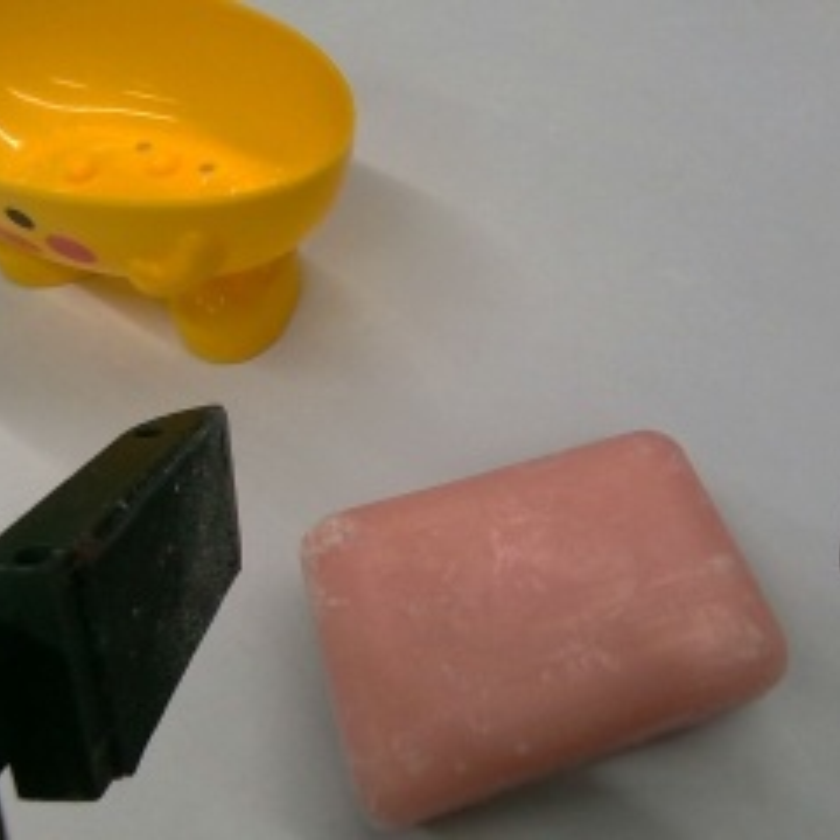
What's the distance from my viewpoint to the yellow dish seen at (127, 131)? Maybe 20.3cm.
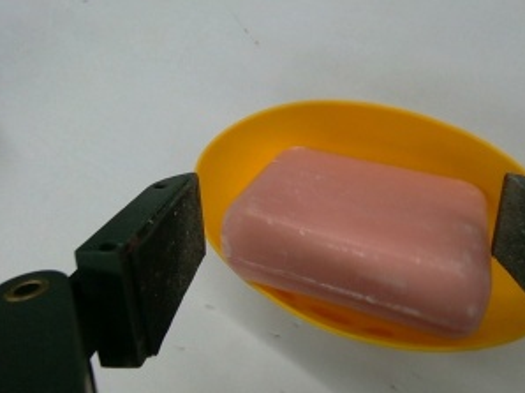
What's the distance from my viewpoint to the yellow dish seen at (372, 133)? Maybe 14.3cm.
